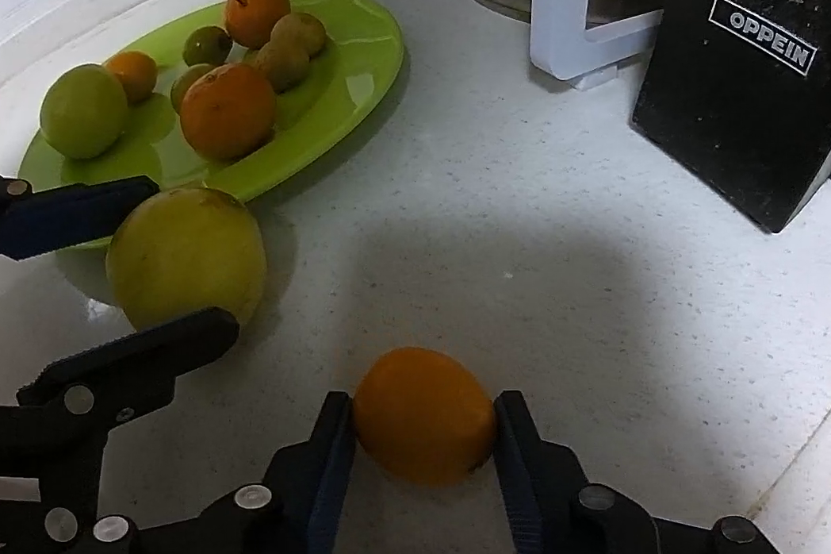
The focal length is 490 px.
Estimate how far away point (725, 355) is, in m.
0.133
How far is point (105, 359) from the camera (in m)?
0.091
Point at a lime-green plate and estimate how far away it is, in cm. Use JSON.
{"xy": [357, 69], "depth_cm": 21.2}
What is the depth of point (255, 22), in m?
0.236
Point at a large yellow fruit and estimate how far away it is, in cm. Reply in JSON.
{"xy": [189, 251], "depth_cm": 11.9}
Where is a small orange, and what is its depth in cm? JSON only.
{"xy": [423, 413], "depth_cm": 10.5}
